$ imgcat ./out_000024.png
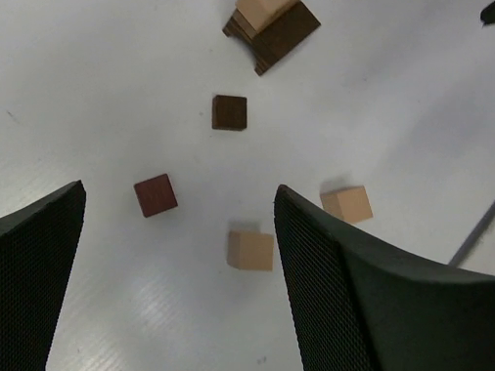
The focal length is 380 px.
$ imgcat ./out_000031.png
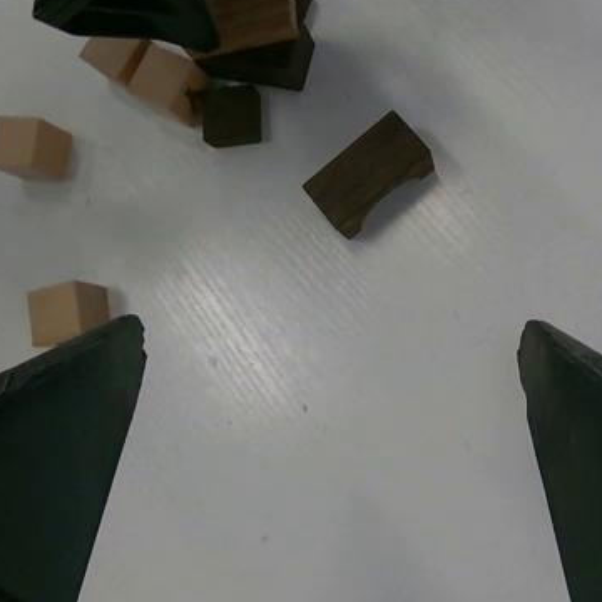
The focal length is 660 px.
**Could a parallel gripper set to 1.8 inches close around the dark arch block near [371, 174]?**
Yep.

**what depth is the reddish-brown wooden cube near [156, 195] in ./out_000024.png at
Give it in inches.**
12.6

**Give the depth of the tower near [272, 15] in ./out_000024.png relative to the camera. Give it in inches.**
12.2

